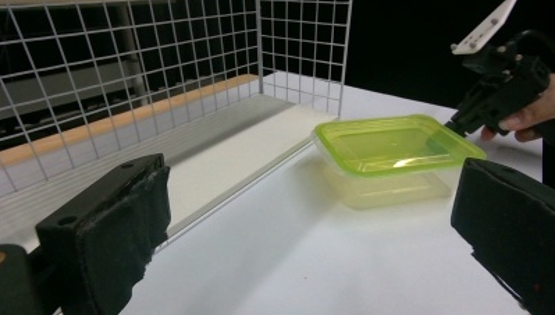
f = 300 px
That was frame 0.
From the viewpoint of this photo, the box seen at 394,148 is 35.4 cm away.
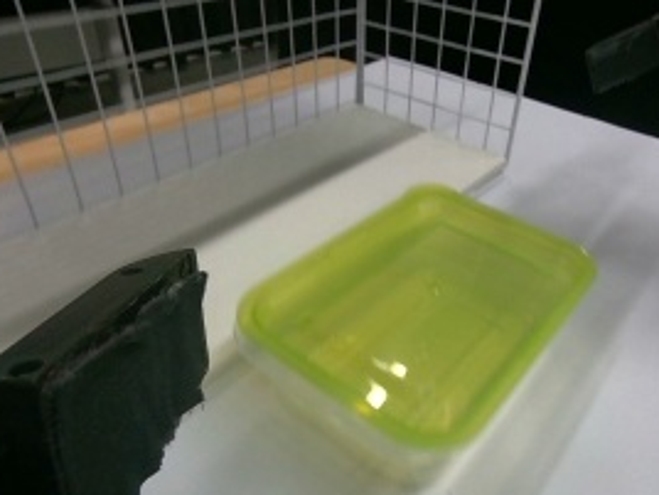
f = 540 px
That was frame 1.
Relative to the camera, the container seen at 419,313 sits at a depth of 28.7 cm.
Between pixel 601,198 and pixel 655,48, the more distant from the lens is pixel 601,198.
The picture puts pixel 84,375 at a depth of 6.5 cm.
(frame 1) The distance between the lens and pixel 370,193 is 36.6 cm.
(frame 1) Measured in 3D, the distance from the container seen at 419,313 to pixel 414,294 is 1.6 cm.
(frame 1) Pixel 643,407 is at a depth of 23.5 cm.
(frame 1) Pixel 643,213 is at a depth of 37.6 cm.
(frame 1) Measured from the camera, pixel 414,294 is 29.9 cm away.
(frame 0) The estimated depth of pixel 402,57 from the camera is 71.4 cm.
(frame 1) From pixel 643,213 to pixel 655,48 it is 15.4 cm.
